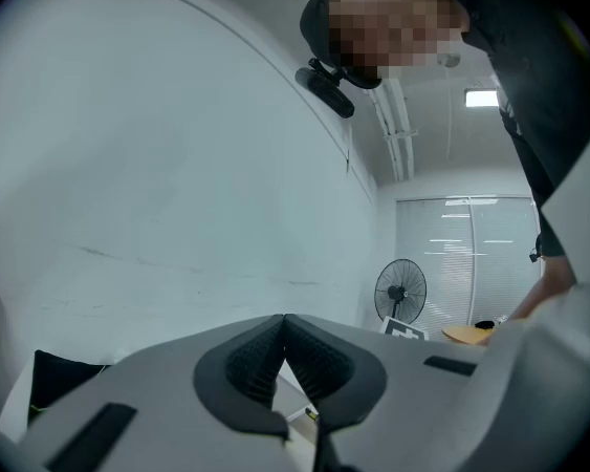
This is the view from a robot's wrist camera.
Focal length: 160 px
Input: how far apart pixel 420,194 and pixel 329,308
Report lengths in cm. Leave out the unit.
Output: 202.9
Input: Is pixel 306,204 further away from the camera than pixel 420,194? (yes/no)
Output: No
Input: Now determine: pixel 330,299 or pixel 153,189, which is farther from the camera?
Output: pixel 330,299
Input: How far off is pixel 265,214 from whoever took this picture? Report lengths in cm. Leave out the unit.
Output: 58.6
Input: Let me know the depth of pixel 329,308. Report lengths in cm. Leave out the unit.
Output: 104.1
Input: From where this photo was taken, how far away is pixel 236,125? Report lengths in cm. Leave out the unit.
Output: 44.9
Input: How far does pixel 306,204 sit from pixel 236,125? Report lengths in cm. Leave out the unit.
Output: 47.0
